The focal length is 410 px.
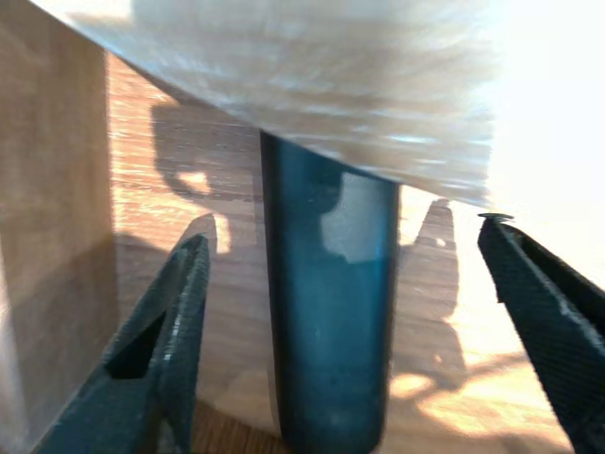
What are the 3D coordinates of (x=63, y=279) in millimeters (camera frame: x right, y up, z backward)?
(-81, -18, -131)

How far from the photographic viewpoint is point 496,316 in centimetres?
16.9

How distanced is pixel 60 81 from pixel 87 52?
1.9 centimetres

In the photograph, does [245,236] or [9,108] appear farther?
[245,236]

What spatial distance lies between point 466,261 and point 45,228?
0.488ft

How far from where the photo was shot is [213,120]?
149 millimetres

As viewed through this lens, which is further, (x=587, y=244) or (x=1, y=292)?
(x=587, y=244)

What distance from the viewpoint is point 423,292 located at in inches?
6.61

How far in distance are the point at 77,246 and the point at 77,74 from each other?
58 mm

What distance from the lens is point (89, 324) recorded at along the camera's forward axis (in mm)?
151

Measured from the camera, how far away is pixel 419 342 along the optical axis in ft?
0.575

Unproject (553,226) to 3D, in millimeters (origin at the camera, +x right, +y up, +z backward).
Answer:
(91, 0, -155)

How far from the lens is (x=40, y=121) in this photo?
0.355ft

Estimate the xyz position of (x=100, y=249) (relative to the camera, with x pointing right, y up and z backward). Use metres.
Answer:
(-0.080, -0.009, -0.155)

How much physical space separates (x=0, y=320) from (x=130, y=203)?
6.8 cm

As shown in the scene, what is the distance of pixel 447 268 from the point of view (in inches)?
6.43

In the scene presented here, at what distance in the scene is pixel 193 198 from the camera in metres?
0.160

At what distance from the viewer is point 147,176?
0.157 metres

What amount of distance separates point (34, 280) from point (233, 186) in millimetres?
75

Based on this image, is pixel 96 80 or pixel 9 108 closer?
pixel 9 108

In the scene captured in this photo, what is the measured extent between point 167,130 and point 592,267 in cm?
16.8
